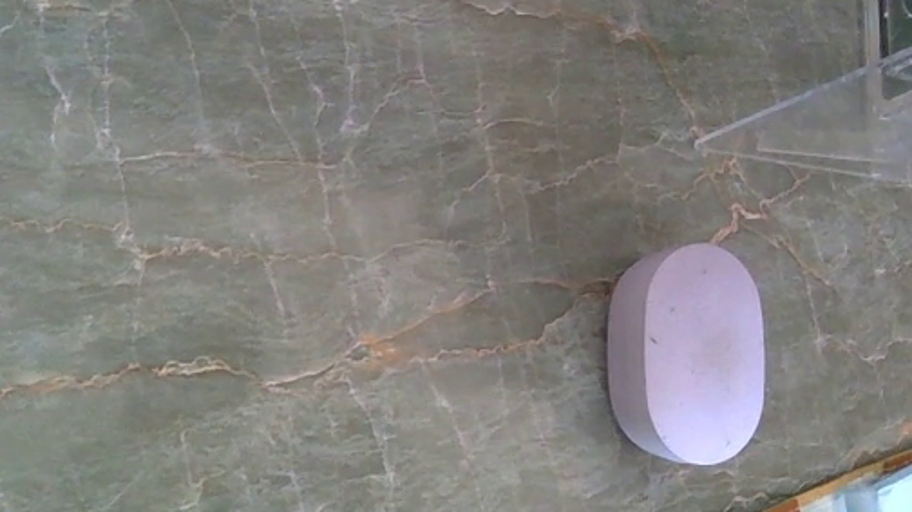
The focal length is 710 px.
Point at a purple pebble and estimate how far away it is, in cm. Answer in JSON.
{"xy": [686, 351], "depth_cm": 18.4}
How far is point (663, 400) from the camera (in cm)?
18.2
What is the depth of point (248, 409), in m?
0.164
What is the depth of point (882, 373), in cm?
25.2
